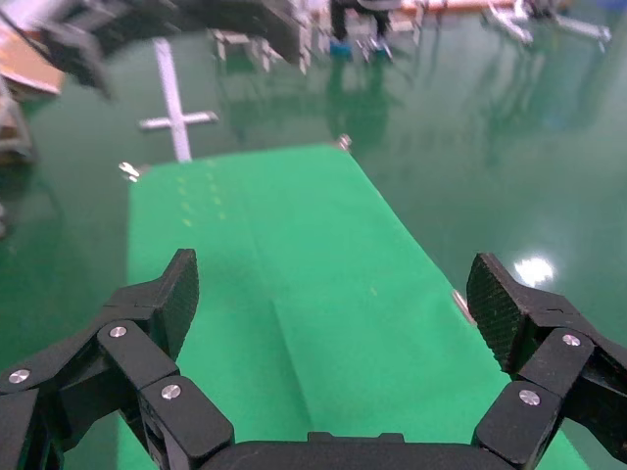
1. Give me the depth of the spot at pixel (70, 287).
1.55 m
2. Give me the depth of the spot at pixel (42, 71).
2.85 m
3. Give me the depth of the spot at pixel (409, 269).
0.82 m
